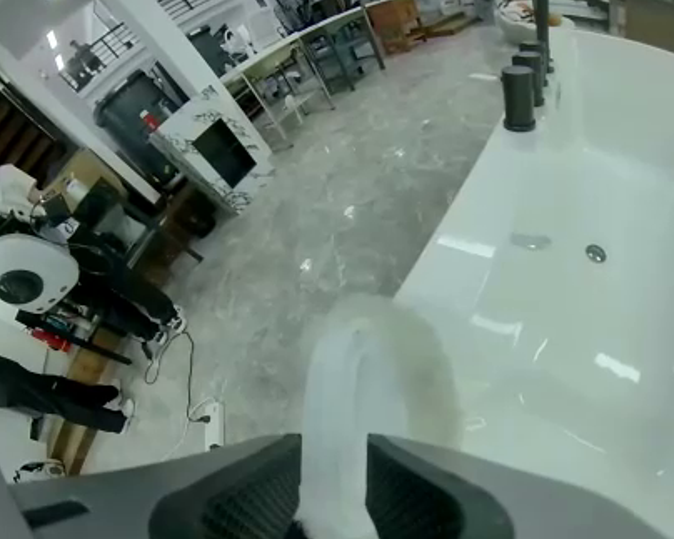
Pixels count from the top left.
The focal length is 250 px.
Checking: how far is the spot at (559, 306) from my camera right now? Approximately 6.6 inches.
What is the distance between the camera and the spot at (491, 202)? Approximately 10.1 inches.
whats closer to the camera the spot at (152, 451) or the spot at (534, 254) The spot at (534, 254).
The spot at (189, 453) — depth? Approximately 32.6 inches.
Along the viewing direction, how far away is the spot at (487, 324)? Approximately 7.3 inches.
Find the depth of the spot at (376, 152). Approximately 59.4 inches.
